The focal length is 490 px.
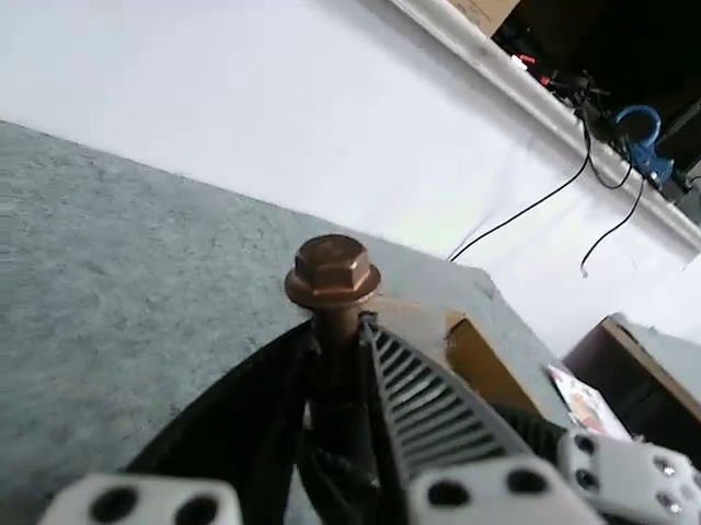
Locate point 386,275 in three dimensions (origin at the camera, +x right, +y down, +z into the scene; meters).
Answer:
(0.041, 0.016, 0.567)

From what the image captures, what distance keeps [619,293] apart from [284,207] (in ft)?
2.763

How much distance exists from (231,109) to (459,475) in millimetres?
437

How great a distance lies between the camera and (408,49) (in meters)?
0.494

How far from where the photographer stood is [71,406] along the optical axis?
231 mm

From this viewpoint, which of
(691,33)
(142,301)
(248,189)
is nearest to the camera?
(142,301)

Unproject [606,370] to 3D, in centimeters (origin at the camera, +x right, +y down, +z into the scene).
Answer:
(56.6, 24.1, 109.9)

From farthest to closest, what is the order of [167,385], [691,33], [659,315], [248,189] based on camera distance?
[659,315], [691,33], [248,189], [167,385]

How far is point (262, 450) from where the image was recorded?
3.37 inches

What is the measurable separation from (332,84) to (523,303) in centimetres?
61.7

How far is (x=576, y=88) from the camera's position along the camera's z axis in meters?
0.632

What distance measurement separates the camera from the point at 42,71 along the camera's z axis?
37.2 centimetres

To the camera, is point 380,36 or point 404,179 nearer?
point 380,36

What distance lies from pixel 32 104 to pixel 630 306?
119.1 cm

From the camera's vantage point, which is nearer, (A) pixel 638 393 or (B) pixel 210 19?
(B) pixel 210 19

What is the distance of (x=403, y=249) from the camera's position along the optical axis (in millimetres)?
669

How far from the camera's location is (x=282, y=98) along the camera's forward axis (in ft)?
1.544

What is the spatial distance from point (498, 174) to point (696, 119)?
0.451 metres

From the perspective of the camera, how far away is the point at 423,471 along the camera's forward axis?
7.8 cm

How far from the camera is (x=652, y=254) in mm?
1008

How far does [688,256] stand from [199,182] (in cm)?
105.2

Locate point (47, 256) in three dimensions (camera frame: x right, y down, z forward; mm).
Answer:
(-181, -3, 295)

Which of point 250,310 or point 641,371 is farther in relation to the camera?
point 641,371
